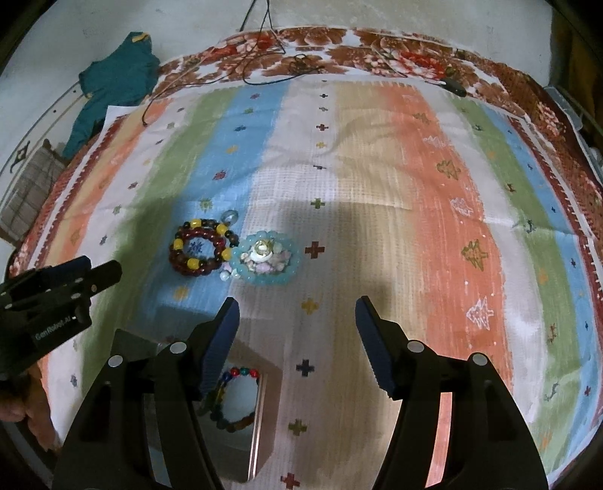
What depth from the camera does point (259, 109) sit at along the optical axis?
38.4cm

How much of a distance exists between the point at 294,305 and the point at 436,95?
0.56 metres

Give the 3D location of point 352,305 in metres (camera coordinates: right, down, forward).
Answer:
(0.047, 0.054, 0.204)

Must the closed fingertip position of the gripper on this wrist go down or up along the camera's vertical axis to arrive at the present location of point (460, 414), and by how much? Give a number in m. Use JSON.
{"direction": "down", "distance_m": 0.019}

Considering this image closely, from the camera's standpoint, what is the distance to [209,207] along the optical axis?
27.8 cm

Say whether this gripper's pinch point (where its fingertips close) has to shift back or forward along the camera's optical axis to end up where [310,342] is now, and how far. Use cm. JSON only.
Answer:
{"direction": "forward", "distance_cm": 6.3}

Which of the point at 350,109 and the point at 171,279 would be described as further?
the point at 350,109

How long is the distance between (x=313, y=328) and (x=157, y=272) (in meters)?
0.19

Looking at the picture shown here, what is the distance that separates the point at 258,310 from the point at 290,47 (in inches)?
30.52

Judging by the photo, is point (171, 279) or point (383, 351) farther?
point (171, 279)

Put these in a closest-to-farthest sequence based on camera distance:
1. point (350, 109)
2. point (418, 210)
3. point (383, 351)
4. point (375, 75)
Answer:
point (383, 351), point (418, 210), point (350, 109), point (375, 75)

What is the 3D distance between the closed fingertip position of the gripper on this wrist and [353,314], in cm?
8.8

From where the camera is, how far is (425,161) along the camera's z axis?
0.28 m

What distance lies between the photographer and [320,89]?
16.07 inches

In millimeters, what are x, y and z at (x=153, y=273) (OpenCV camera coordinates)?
(-179, 33, 240)

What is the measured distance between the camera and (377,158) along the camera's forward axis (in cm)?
28.8

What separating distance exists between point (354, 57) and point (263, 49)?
1.036 feet

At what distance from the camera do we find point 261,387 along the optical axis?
0.577 feet

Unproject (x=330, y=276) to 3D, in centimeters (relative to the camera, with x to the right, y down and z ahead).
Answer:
(2.8, 2.9, 22.0)

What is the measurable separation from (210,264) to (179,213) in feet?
0.34

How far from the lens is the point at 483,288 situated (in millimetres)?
195

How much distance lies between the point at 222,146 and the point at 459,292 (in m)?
0.39

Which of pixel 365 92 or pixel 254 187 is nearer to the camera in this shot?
pixel 254 187

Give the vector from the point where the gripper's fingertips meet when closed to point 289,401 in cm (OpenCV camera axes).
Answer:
(-1.1, 9.7, 3.8)

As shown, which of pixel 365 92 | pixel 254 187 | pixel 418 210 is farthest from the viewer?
pixel 365 92

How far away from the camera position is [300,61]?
0.50 m

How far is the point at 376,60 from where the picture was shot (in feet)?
1.54
